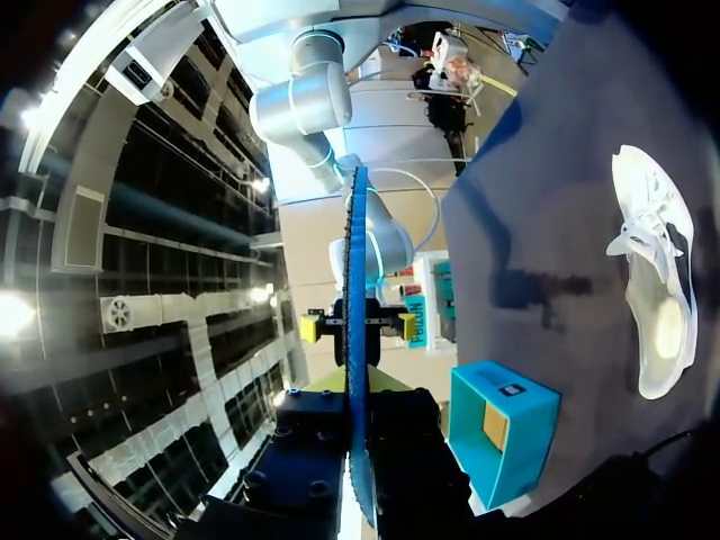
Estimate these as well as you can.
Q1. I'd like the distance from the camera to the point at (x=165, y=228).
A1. 362.8 cm.

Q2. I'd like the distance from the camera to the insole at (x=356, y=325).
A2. 8.7 cm.

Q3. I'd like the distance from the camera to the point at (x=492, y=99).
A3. 127.4 cm.

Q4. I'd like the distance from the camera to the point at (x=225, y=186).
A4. 519.9 cm.

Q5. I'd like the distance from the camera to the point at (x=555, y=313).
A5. 35.5 cm.

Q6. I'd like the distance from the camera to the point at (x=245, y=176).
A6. 583.9 cm.

